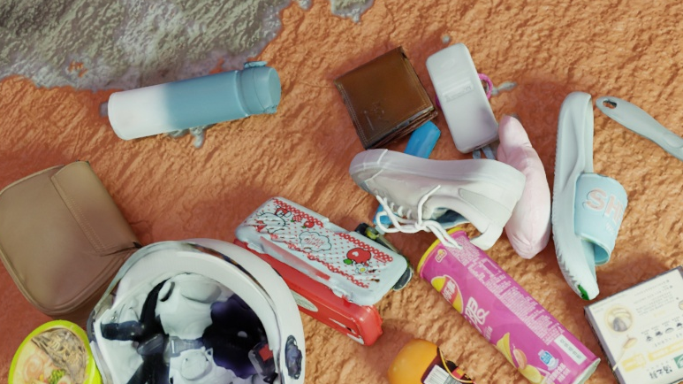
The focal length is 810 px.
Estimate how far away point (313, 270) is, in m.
0.884
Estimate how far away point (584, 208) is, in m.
0.844
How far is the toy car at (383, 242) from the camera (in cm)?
93.9
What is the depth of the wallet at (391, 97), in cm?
100.4
